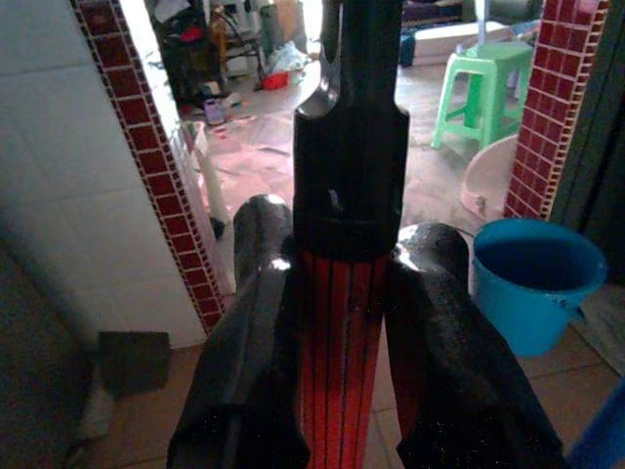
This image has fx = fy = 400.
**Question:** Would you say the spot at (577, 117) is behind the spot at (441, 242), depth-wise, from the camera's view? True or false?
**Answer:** True.

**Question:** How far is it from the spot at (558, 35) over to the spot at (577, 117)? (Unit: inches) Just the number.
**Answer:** 7.0

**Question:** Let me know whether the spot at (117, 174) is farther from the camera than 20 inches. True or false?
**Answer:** True.

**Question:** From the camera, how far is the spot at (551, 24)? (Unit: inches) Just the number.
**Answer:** 33.5

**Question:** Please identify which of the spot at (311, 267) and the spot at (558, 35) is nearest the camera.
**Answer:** spot at (311, 267)

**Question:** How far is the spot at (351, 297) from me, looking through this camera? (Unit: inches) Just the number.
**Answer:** 3.2

